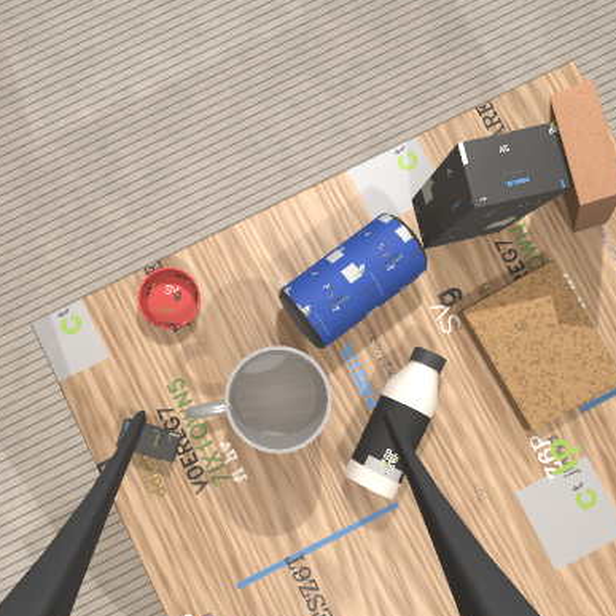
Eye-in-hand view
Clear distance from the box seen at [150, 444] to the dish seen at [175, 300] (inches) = 3
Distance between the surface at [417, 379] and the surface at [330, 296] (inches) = 4
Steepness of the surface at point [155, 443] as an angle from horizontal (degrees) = 0
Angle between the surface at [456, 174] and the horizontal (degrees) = 90
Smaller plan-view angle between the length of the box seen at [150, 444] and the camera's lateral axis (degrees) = 16
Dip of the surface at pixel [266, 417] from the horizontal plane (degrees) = 0
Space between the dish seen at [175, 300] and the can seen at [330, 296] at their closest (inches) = 3
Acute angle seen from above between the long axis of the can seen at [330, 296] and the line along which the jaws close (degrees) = 37
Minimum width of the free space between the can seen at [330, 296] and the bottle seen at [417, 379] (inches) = 2
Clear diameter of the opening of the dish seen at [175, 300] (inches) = 2
